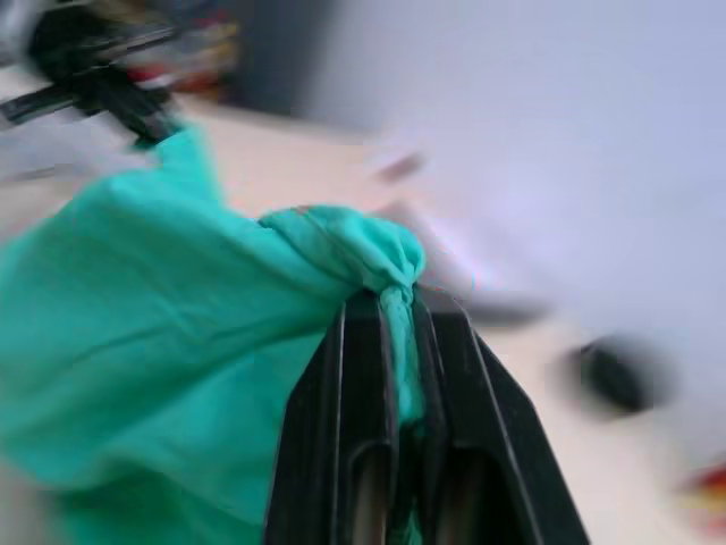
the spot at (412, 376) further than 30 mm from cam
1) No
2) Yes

2) Yes

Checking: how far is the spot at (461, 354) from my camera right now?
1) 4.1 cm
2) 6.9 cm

2) 6.9 cm

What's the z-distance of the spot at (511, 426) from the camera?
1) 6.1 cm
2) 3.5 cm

1) 6.1 cm

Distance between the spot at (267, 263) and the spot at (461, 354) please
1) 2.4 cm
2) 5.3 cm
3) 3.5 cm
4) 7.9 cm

2) 5.3 cm

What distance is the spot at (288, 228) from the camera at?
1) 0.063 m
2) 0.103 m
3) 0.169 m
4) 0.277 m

2) 0.103 m

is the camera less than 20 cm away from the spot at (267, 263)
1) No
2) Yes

2) Yes

